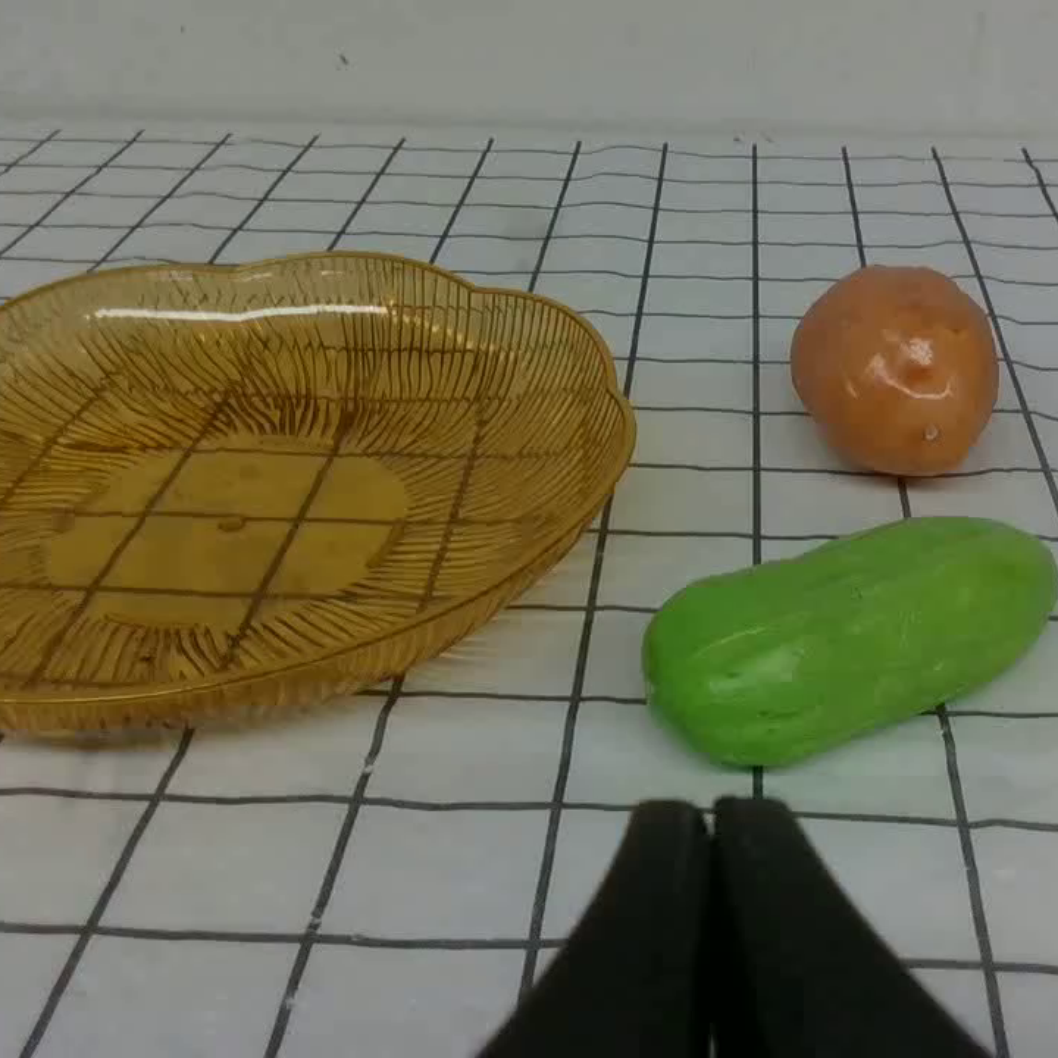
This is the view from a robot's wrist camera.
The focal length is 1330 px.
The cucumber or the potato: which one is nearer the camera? cucumber
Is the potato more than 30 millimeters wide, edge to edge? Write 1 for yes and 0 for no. 1
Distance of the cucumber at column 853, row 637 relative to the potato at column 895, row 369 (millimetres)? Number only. 118
